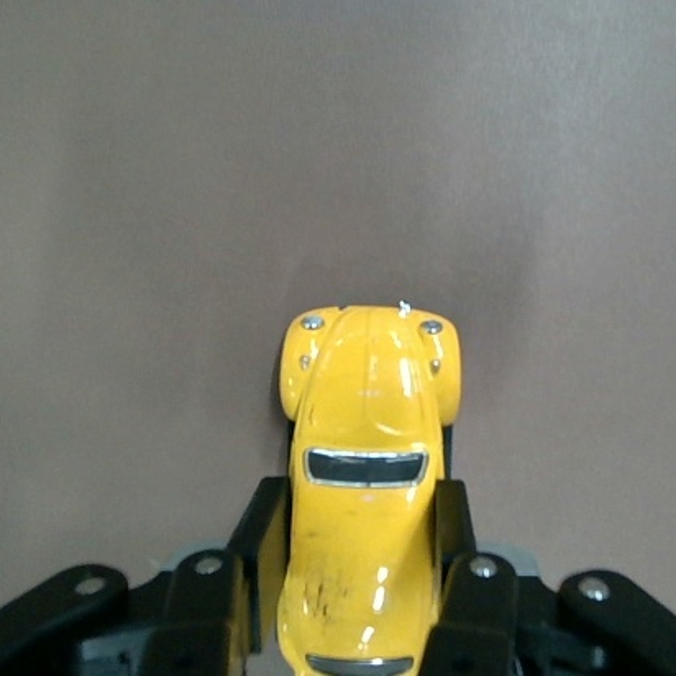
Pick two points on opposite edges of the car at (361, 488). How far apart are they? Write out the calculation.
Physical size ≈ 3.4 cm
Edges: (289, 488), (437, 490)
Apparent size = √((437 - 289)² + (490 - 488)²) = 148 px
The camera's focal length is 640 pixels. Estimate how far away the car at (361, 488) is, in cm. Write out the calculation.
Distance = focal length × physical size / apparent size = 640 × 3.4 / 148 = 14.7 cm
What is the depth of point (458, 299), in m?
0.18
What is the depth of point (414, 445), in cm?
14.9
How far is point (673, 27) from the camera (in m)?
0.19
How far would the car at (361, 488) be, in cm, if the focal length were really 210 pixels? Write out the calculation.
Distance = focal length × physical size / apparent size = 210 × 3.4 / 148 = 4.8 cm
